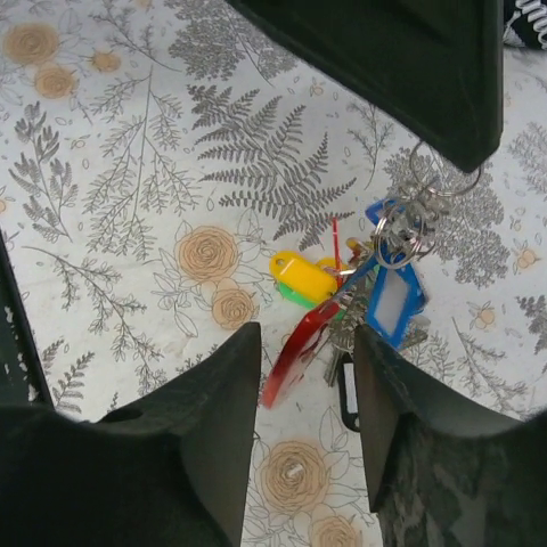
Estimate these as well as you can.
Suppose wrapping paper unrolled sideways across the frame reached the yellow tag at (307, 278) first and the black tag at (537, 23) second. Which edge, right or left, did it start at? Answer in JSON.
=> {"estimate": "left"}
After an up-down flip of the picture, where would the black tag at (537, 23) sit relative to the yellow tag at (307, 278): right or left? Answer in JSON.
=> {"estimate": "right"}
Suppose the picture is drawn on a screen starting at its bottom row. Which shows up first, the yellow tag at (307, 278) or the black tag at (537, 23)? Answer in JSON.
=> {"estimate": "the yellow tag"}
